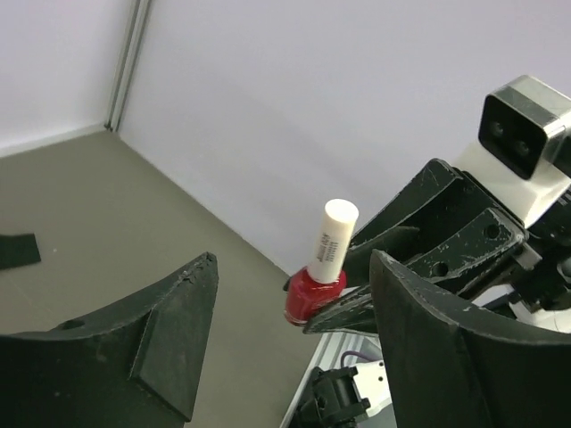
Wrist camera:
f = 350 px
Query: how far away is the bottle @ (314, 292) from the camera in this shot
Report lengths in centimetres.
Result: That's 17.9 centimetres.
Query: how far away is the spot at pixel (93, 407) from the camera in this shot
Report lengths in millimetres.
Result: Roughly 64 millimetres.
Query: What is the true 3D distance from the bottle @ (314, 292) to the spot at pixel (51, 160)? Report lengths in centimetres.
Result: That's roughly 74.7 centimetres.
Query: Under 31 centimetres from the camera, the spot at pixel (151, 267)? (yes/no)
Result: No.
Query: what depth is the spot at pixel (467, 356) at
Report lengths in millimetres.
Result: Roughly 63 millimetres.
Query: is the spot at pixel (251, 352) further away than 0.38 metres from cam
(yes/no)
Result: Yes.
